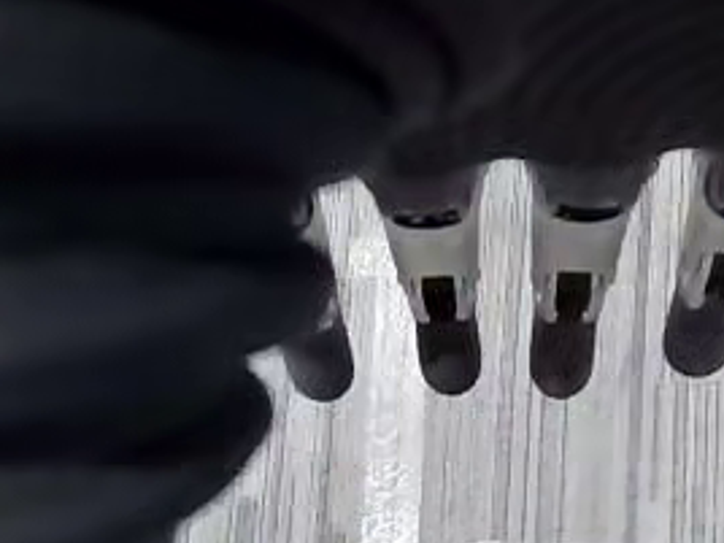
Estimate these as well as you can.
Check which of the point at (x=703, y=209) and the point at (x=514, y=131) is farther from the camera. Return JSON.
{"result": "point at (x=703, y=209)"}

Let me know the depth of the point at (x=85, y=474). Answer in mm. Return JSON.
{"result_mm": 64}

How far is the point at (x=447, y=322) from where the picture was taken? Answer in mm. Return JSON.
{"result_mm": 142}

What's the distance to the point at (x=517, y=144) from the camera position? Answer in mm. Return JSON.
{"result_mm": 81}

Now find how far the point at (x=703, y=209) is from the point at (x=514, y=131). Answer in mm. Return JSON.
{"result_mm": 42}

